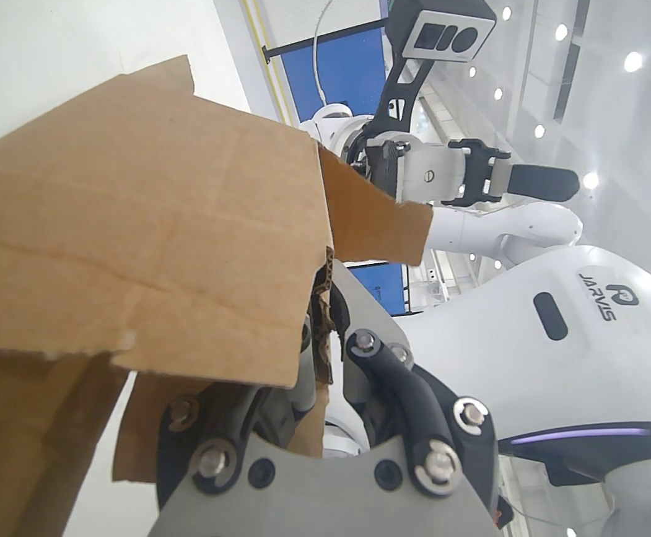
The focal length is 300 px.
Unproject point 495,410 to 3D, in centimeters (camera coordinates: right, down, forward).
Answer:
(21.2, 17.6, 36.0)

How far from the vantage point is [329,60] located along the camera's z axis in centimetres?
258.3

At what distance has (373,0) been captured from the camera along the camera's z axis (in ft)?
7.324

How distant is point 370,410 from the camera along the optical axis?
85 mm

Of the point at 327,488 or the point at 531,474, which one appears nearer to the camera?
the point at 327,488

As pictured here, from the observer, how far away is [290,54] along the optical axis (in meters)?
2.576

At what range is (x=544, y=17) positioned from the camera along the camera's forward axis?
4118 millimetres

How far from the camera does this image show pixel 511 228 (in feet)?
1.710

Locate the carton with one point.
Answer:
(132, 212)

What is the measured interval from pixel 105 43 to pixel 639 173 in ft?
16.982

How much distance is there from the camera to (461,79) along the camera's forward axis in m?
6.416

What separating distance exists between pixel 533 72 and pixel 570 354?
6.395 meters

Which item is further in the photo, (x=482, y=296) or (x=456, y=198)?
(x=482, y=296)

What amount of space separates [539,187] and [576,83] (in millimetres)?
5811

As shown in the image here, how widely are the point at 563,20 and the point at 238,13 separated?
4.699 meters

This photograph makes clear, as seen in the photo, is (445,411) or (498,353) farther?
(498,353)

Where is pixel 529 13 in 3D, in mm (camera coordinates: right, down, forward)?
(3272, -4072, 4318)

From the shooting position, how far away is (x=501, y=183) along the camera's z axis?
20.0 cm
